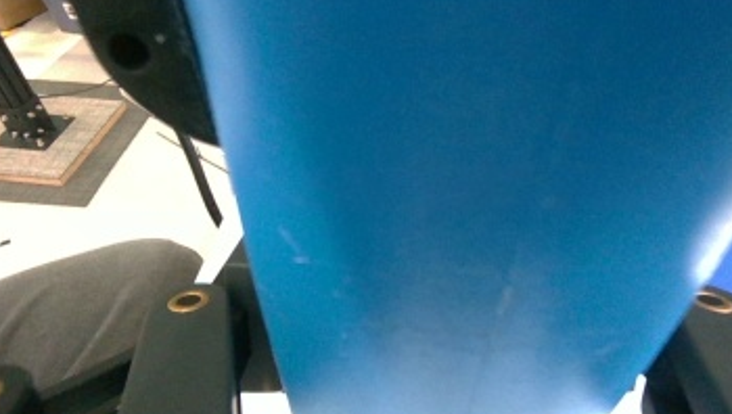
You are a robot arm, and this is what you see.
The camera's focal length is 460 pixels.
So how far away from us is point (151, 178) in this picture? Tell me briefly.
Seen from the camera, point (151, 178) lies at a depth of 1.63 m.
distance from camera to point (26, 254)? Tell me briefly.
Relative to the camera, point (26, 254) sits at a depth of 1.39 m.
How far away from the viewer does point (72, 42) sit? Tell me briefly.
From where the picture was taken, point (72, 42) is about 2.44 m away.
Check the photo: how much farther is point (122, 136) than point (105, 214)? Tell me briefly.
Compared with point (105, 214), point (122, 136) is farther from the lens by 0.29 m.
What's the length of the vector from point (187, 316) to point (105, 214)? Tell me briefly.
Between point (187, 316) and point (105, 214), the distance is 1.65 m.
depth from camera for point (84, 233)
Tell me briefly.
The distance from the camera to point (84, 233) is 1.45 m.
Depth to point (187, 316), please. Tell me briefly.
The range from the camera to point (187, 316) is 0.07 m.
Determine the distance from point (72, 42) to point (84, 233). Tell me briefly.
Going straight from point (72, 42) to point (84, 233) covers 1.55 m.
